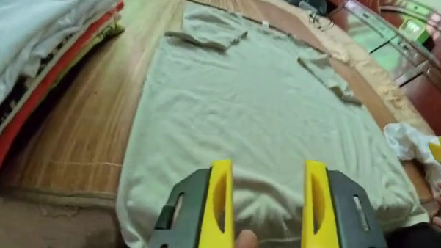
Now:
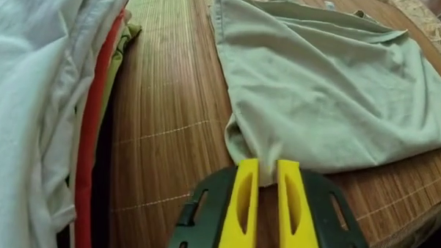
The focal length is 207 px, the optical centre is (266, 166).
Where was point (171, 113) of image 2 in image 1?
[115, 78]
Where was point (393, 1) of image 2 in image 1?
[355, 65]
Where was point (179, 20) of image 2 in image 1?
[152, 32]
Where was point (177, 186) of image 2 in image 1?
[95, 114]
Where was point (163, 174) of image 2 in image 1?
[91, 106]
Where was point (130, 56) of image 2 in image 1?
[109, 44]
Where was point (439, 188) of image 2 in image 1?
hidden
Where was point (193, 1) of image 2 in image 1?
[168, 24]
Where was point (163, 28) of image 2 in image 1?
[139, 35]
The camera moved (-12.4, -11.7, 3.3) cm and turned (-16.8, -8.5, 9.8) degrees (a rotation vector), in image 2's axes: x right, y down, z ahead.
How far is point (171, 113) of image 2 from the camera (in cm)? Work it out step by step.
In image 1: (115, 78)
Lens distortion: too large to triangulate
Estimated depth ~ 22.4 cm
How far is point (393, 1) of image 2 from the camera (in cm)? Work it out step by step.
In image 1: (355, 65)
Lens distortion: too large to triangulate
Estimated depth ~ 75.0 cm
